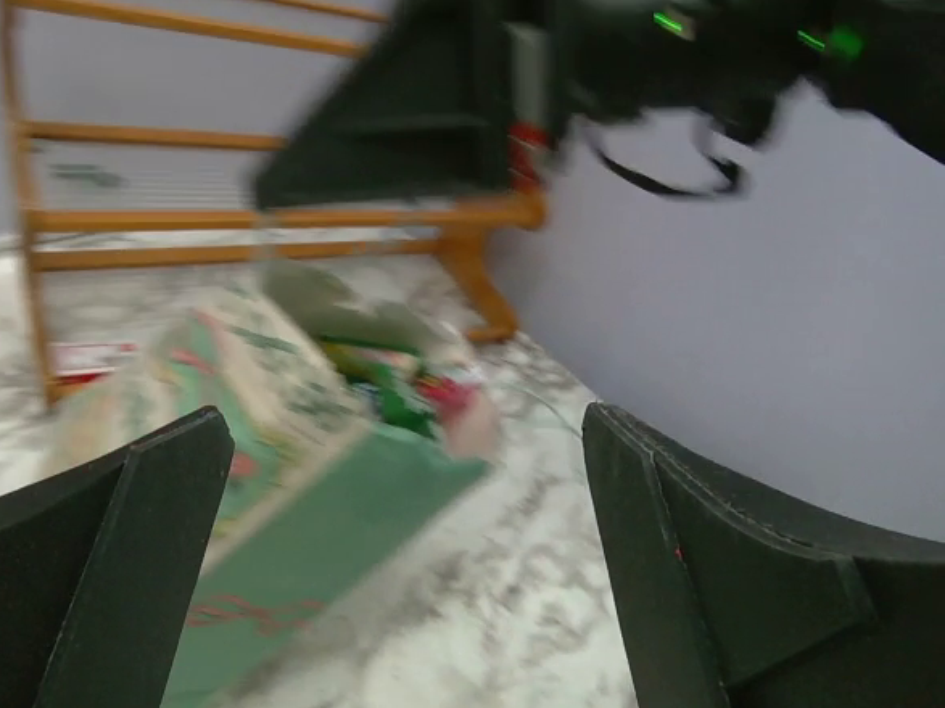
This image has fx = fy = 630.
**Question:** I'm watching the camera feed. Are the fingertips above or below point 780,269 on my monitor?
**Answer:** Below.

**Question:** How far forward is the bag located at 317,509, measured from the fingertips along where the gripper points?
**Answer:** Approx. 0.039 meters.

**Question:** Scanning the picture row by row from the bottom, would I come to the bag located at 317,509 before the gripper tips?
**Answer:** Yes.

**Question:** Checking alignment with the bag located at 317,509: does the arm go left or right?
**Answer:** Left.

